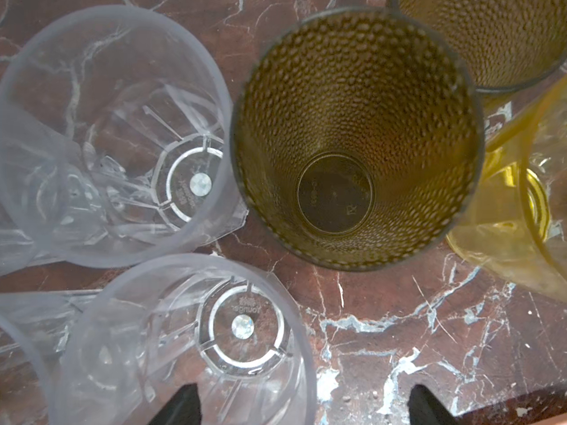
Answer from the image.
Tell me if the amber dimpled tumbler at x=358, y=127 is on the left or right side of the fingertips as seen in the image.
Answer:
Right
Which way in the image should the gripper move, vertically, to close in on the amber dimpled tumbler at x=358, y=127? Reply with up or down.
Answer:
Up
